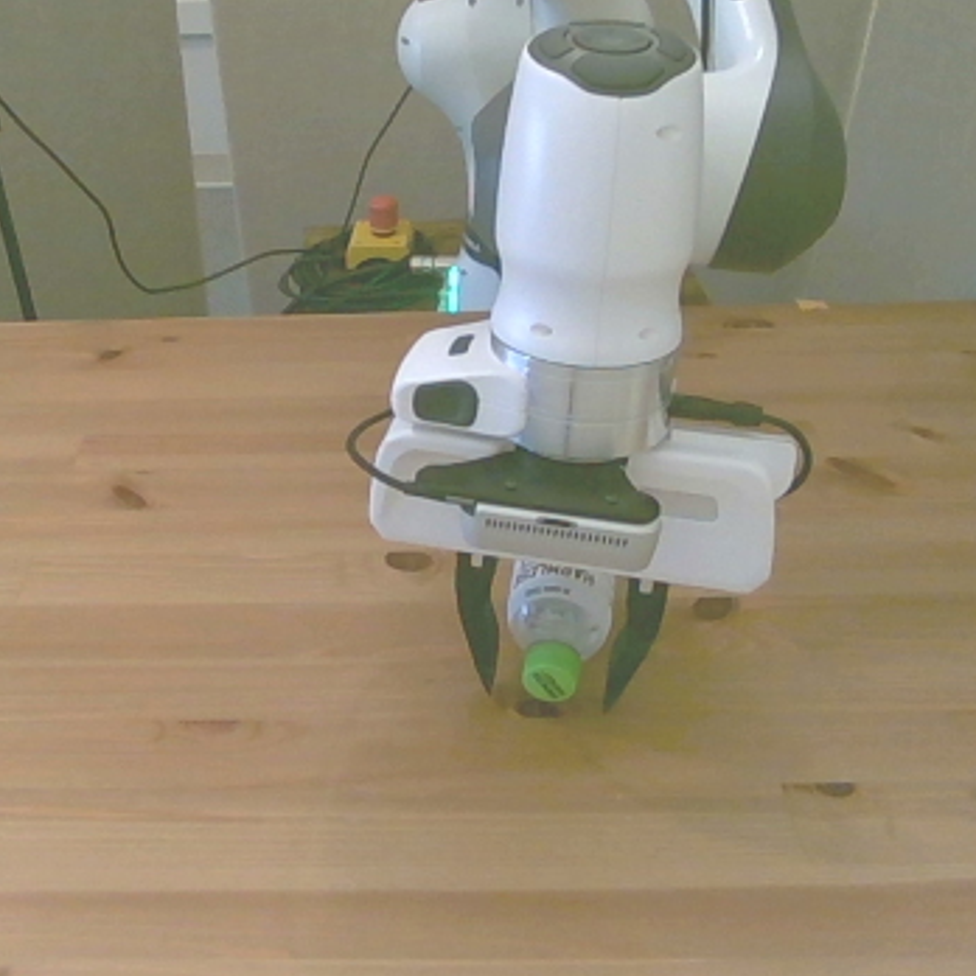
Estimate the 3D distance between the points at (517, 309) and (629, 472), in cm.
10.0
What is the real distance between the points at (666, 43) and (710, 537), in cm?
22.7
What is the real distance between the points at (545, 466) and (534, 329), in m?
0.07
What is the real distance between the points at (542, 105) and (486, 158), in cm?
6.9
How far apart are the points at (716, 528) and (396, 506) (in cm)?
15.6
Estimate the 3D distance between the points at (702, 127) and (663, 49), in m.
0.04
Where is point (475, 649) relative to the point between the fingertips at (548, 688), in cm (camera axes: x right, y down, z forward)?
-4.2, -2.5, -1.3
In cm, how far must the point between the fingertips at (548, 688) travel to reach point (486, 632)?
5.5
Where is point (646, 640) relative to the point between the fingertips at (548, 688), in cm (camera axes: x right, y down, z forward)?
4.3, -3.7, -4.5
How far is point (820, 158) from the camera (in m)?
0.51
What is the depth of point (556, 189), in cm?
44.6
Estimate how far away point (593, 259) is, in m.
0.45
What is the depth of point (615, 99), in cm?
43.0
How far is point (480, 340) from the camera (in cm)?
53.8
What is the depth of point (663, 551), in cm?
53.3
